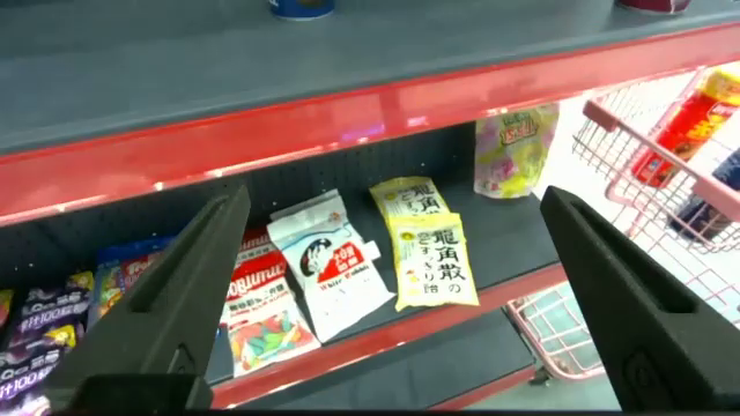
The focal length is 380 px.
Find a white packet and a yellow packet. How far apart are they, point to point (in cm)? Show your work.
White packet: at (315, 236), depth ~ 65.3 cm
Yellow packet: at (430, 250), depth ~ 66.9 cm
Gap in the image plane ~ 20.3 cm
Depth gap = 66.9 - 65.3 = 1.6 cm
Total distance = sqrt(gap in the image plane**2 + depth gap**2) = sqrt(20.3**2 + 1.6**2) = 20.4 cm
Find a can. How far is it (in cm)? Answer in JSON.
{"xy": [708, 109], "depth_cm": 58.5}
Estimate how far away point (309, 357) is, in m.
0.572
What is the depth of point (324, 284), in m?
0.607
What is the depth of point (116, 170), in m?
0.251
